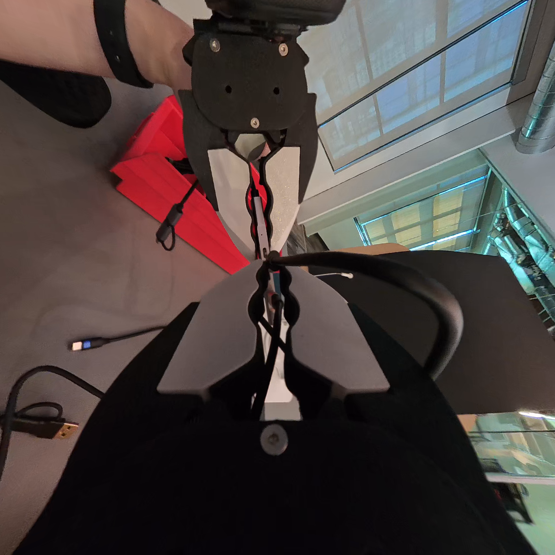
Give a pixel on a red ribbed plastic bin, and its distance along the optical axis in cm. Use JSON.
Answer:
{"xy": [168, 186], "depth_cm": 30.1}

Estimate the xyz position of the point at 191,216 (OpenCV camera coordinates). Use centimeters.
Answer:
(-12.7, -9.0, 34.5)

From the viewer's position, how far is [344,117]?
2.804 m

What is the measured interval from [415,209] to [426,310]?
4.575 m

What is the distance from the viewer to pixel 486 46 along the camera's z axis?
230.9 cm

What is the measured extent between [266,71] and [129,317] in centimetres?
28.4

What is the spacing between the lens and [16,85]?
0.247 metres

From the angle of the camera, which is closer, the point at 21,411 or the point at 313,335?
the point at 313,335

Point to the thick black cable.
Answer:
(420, 288)

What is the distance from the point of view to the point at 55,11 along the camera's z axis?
0.557 ft

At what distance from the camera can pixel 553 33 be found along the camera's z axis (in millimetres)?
2186

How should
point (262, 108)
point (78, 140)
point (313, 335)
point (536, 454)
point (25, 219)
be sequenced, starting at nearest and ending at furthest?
1. point (313, 335)
2. point (262, 108)
3. point (25, 219)
4. point (78, 140)
5. point (536, 454)

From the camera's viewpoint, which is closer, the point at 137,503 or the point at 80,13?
the point at 137,503

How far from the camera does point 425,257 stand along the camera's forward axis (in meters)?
0.469

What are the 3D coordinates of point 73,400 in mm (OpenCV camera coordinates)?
(-191, 116, 218)

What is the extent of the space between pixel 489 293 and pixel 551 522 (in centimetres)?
524.9

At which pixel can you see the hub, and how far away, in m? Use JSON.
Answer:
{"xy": [260, 222], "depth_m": 0.184}

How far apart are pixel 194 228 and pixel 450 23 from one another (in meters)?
3.380

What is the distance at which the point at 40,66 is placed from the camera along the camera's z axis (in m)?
0.201

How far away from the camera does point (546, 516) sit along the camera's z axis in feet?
11.094
